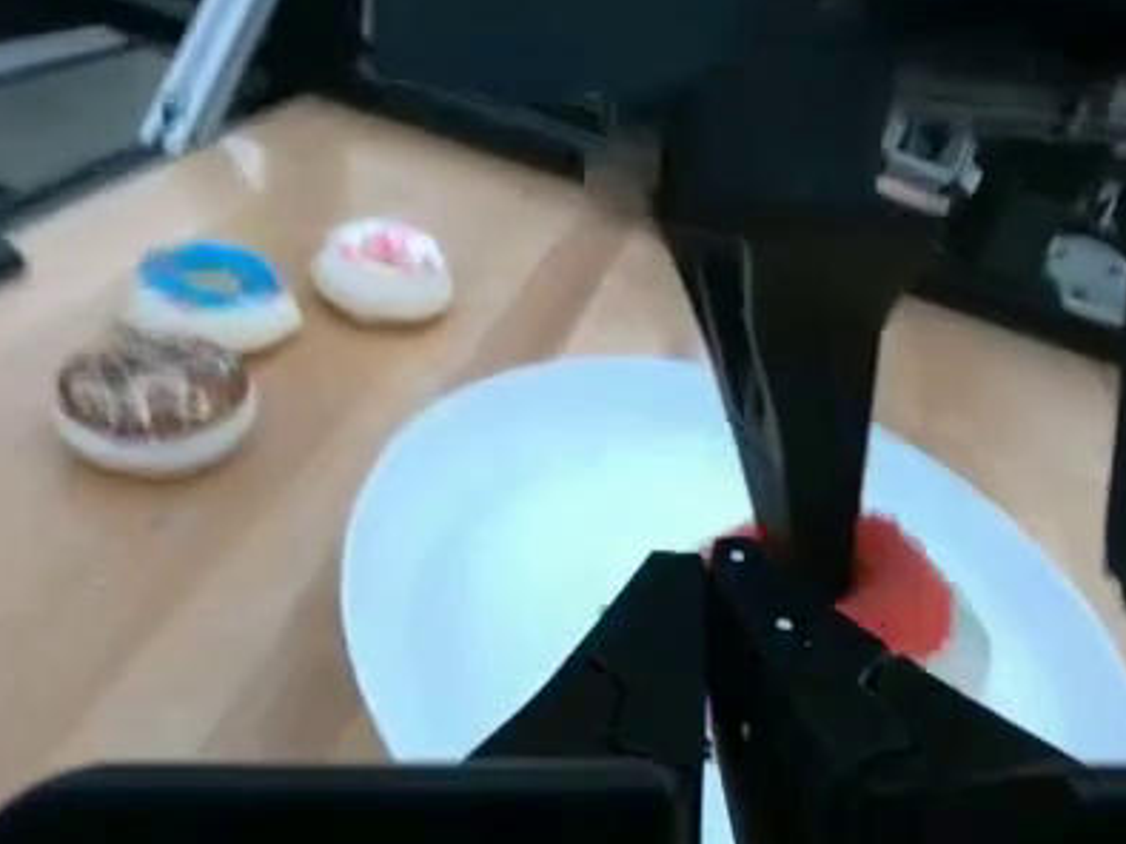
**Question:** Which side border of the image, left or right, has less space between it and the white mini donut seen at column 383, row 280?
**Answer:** left

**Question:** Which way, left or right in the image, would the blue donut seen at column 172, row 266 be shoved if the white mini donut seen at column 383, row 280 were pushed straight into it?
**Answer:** left

